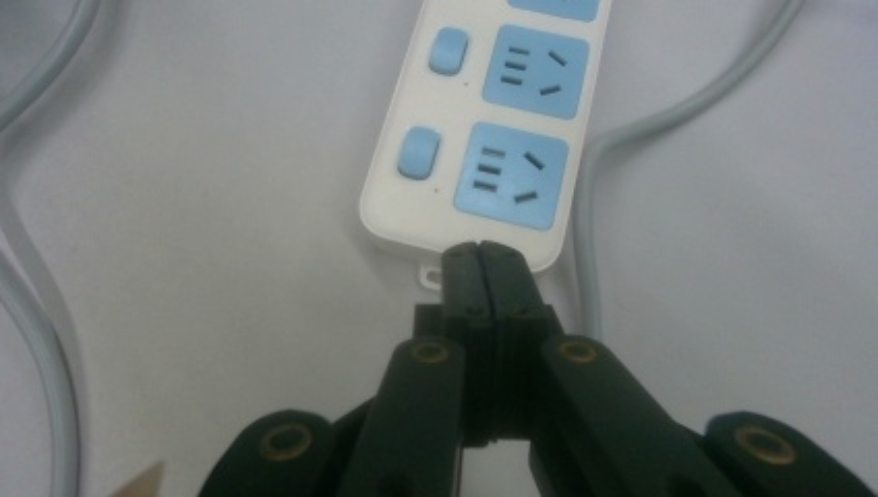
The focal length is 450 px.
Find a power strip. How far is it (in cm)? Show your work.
Position in the image: (471, 181)
Edges: (388, 116), (581, 156)
Apparent size = sqrt((581 - 388)^2 + (156 - 116)^2) = 197 px
Actual size: about 7.0 cm
Distance = focal length * actual size / apparent size = 450 * 7.0 / 197 = 16.0 cm
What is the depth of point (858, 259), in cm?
17.5
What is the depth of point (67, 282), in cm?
17.9
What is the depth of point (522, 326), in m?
0.081
